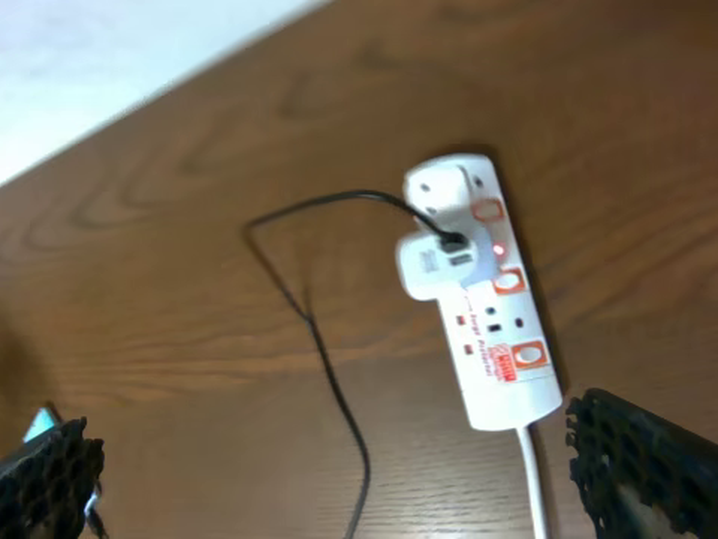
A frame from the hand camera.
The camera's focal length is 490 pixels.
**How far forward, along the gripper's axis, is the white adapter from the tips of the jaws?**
around 23.0 centimeters

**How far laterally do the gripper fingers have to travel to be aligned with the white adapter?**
10.8 centimeters right

